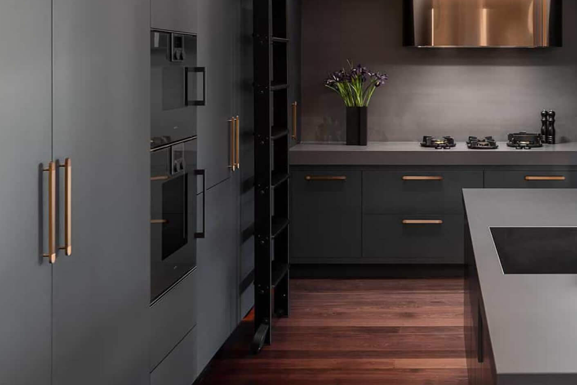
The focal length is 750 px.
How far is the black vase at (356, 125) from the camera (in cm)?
512.1
